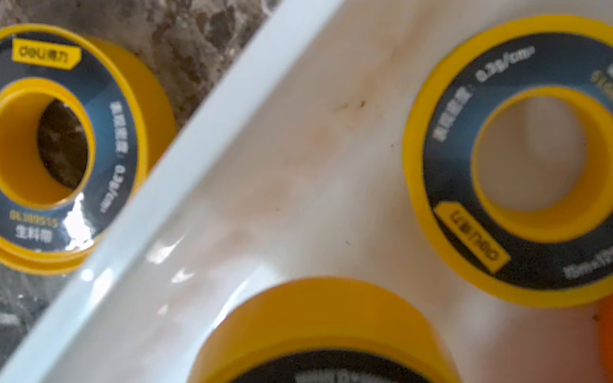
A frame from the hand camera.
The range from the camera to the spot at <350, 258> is 13 cm.
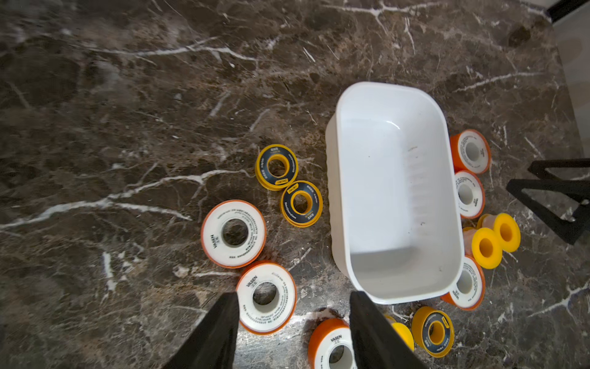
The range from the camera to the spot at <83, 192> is 23 cm.
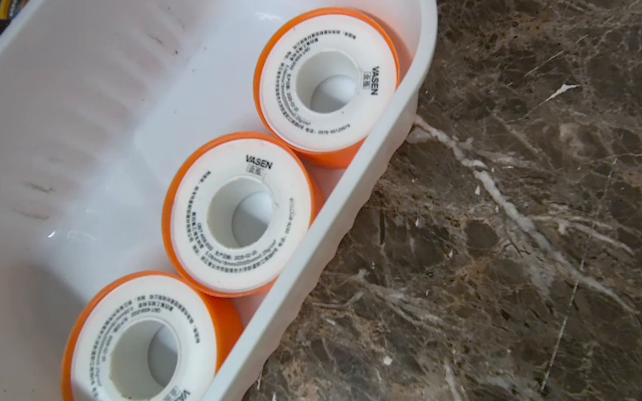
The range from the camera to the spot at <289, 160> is 18 cm.
